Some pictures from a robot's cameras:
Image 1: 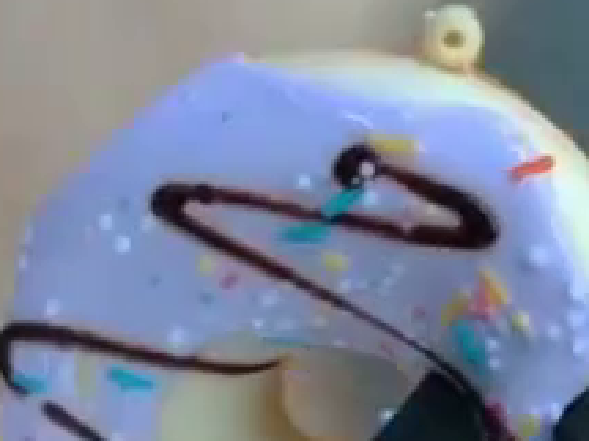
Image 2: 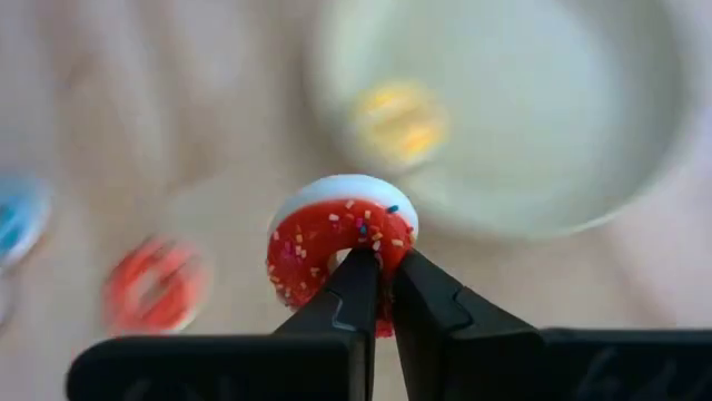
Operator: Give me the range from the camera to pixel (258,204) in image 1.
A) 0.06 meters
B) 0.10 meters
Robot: B
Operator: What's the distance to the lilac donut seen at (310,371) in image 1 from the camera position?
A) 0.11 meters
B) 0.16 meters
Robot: A
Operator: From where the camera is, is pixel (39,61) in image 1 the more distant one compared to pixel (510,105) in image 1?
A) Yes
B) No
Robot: A
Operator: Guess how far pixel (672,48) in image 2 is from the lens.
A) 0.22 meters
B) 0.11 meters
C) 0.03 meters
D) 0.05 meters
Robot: A
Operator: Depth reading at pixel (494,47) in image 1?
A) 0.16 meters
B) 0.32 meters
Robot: A
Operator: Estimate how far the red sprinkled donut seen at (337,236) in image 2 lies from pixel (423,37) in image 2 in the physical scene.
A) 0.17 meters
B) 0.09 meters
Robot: A
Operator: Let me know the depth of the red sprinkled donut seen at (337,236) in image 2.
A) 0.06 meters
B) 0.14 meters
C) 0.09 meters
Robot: C
